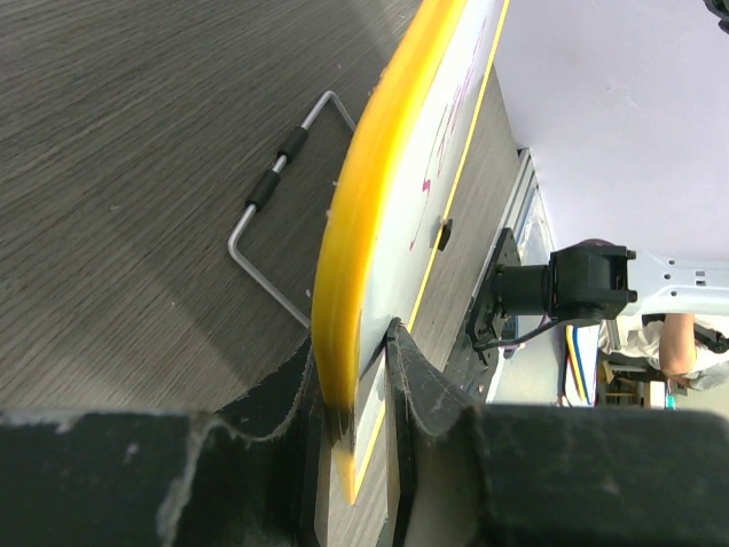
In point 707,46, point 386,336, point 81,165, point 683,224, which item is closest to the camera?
point 386,336

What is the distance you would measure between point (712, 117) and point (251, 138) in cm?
65.6

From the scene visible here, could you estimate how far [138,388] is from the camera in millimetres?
196

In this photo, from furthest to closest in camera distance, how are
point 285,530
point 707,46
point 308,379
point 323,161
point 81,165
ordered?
point 707,46 > point 323,161 > point 81,165 > point 308,379 > point 285,530

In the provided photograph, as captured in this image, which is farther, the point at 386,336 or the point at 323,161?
the point at 323,161

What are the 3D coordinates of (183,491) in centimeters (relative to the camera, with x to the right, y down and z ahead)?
(-1.2, 1.5, 3.0)

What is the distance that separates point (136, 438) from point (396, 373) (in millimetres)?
70

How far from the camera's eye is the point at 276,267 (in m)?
0.268

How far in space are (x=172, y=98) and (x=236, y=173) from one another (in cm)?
4.8

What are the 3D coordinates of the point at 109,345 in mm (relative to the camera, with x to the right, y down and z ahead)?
(-107, 30, 187)

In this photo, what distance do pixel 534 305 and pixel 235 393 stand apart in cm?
39.4

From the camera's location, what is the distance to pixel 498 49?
25.64 inches

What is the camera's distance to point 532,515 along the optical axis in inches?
1.16

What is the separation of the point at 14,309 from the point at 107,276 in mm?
35

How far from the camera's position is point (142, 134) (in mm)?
204

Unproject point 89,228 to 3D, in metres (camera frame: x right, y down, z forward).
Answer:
(-0.113, -0.018, 0.184)

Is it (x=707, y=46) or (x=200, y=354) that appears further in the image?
(x=707, y=46)

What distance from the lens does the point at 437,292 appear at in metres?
0.446

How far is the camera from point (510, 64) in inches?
25.92

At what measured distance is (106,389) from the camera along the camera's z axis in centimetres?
18.5

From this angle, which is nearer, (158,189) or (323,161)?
(158,189)

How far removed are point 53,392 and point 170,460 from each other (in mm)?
177

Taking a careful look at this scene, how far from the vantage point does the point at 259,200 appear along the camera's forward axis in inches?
10.09
